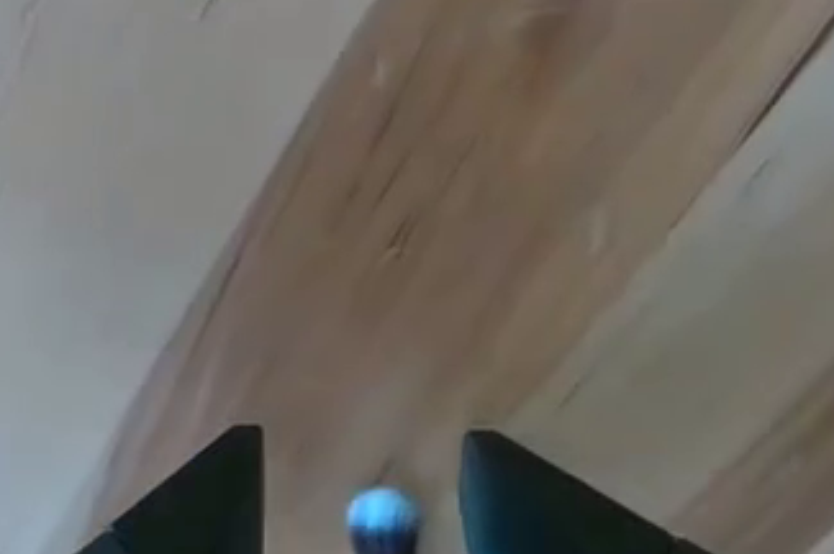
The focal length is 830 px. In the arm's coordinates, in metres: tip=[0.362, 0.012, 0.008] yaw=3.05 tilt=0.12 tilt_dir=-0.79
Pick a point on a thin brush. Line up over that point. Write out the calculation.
Thin brush: at (386, 521)
Where the gripper would land: (381, 466)
Offset right in the image ≈ 0.001 m
Offset up in the image ≈ -0.008 m
Image right, in the arm's axes = (cos(yaw), sin(yaw)) = (cos(3.05), sin(3.05)) = (-0.996, 0.091)
Image up, in the arm's axes = (-sin(yaw), cos(yaw)) = (-0.091, -0.996)
Move = offset right × image right + offset up × image up = 0.001 × (-0.996, 0.091) + (-0.008) × (-0.091, -0.996) = (0.000, 0.008) m
Target = tip + move = (0.362, 0.012) + (0.000, 0.008) = (0.362, 0.020) m
Distance to move = √(0.000² + 0.008²) = 0.008 m
Already lined up (within 0.02 m)? 0.008 < 0.02, so yes
